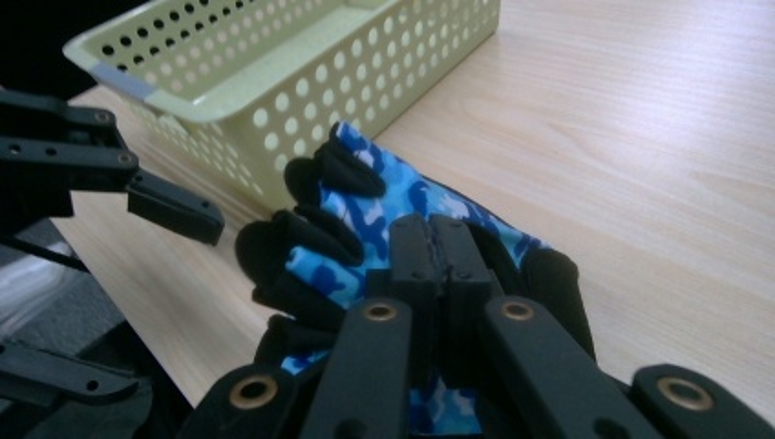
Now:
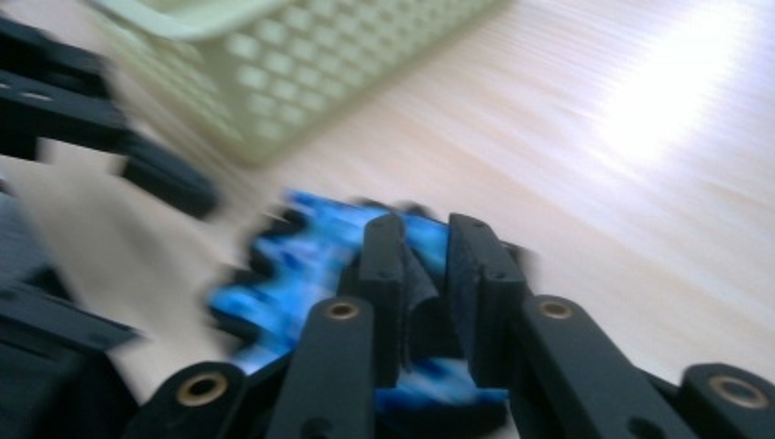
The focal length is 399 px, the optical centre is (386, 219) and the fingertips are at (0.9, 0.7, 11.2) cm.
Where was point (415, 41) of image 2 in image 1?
[404, 85]
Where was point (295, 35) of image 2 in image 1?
[302, 101]
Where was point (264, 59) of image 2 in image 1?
[279, 125]
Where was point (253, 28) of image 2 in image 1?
[268, 102]
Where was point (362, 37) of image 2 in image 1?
[358, 92]
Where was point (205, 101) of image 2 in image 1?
[230, 165]
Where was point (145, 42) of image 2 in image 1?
[182, 127]
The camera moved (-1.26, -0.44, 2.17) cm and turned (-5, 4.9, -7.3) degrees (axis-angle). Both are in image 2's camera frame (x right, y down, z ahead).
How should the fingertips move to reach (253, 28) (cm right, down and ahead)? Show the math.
Match in image 1: (268, 102)
Lens distortion: small, but the point shifts too little to triangulate reliably
Depth by eye ~ 16.4 cm
Right of the camera = (x - centre x) * depth / focal length = (253 - 386) * 16.4 / 399 = -5.5 cm
Down from the camera = (y - centre y) * depth / focal length = (28 - 219) * 16.4 / 399 = -7.9 cm
Offset = (right, down, depth) - fingertips = (-5.5, -7.9, 16.4) - (0.9, 0.7, 11.2) = (-6.4, -8.6, 5.2) cm
Is that point where the fingertips would close? no
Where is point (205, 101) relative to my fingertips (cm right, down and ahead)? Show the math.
Match in image 1: (230, 165)
Lens distortion: small
Without the rotation = (230, 165) rotated by (5, -4.9, 7.3) degrees = (197, 103)
Disparity in x = 197 - 205 = -8 px, too small to triangulate
Depth by eye ~ 19.9 cm
Right of the camera = (x - centre x) * depth / focal length = (205 - 386) * 19.9 / 399 = -9.0 cm
Down from the camera = (y - centre y) * depth / focal length = (101 - 219) * 19.9 / 399 = -5.9 cm
Offset = (right, down, depth) - fingertips = (-9.0, -5.9, 19.9) - (0.9, 0.7, 11.2) = (-9.9, -6.6, 8.7) cm
Is that point where the fingertips would close? no
